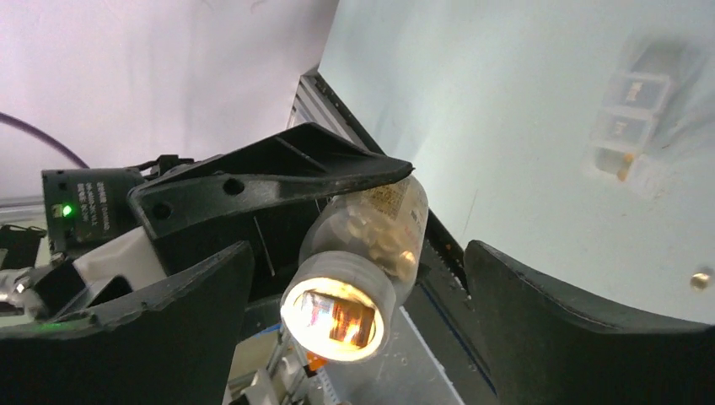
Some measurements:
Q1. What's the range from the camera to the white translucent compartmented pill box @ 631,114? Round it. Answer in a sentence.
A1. Seen from the camera, the white translucent compartmented pill box @ 631,114 lies at a depth of 0.30 metres.

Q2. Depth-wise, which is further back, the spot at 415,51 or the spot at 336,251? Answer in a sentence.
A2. Of the two, the spot at 415,51 and the spot at 336,251, the farther is the spot at 415,51.

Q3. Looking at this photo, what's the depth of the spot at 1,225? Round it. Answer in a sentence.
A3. The camera's distance to the spot at 1,225 comes out to 0.64 metres.

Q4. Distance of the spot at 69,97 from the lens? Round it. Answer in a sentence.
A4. The distance from the camera to the spot at 69,97 is 0.57 metres.

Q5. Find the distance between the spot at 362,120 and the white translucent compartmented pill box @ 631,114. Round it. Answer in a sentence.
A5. In the real scene, the spot at 362,120 and the white translucent compartmented pill box @ 631,114 are separated by 0.38 metres, point to point.

